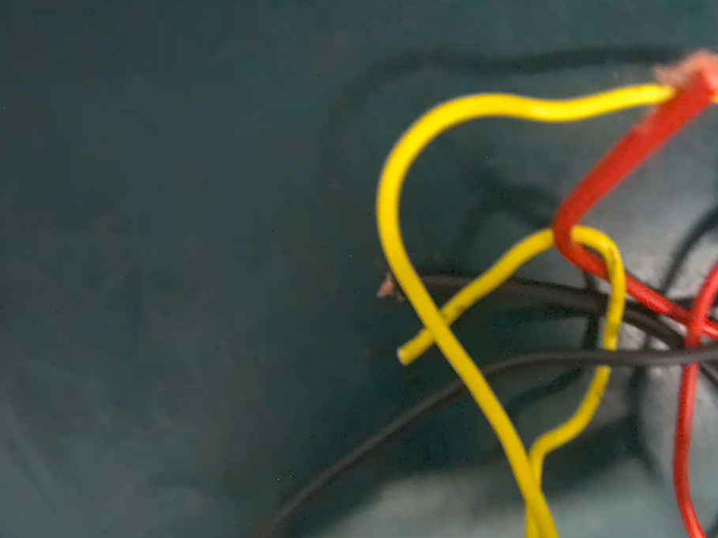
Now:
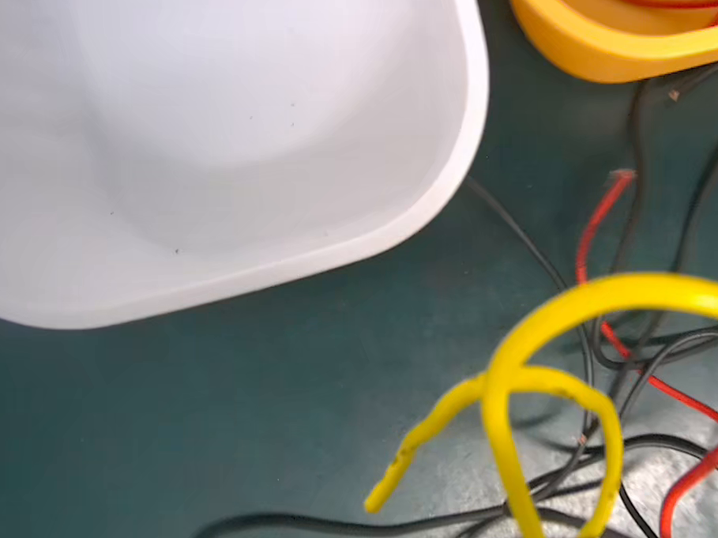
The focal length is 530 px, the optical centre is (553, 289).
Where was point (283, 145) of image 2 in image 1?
out of view
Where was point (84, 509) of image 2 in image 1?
out of view
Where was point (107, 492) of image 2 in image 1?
out of view
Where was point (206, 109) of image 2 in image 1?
out of view
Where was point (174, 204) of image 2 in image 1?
out of view
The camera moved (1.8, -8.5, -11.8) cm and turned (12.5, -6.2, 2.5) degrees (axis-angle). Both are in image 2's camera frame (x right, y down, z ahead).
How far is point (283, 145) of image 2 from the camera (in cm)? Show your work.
Same point in image 1: out of view, so can't triangulate
Depth ≈ 20.6 cm
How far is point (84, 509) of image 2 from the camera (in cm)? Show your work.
Same point in image 1: out of view, so can't triangulate
Depth ≈ 20.8 cm
